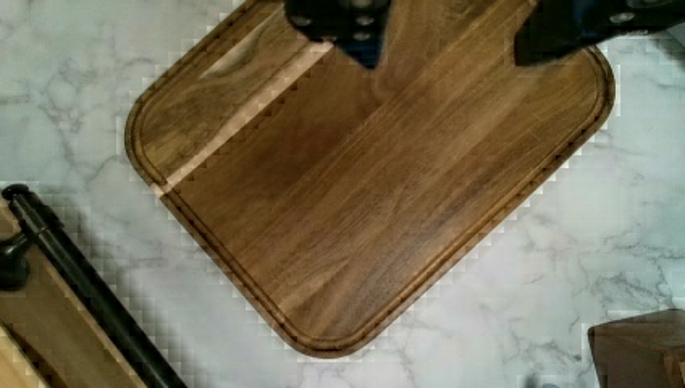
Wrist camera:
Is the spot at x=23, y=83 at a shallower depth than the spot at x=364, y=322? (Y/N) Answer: N
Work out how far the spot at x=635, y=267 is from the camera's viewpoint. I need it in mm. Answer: 450 mm from the camera.
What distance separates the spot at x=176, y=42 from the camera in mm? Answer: Estimated at 497 mm.
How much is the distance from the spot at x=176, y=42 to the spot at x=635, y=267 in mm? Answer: Somewhere around 482 mm.
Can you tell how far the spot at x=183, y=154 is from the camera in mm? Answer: Roughly 469 mm.
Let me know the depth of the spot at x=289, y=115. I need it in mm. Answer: 466 mm, roughly.
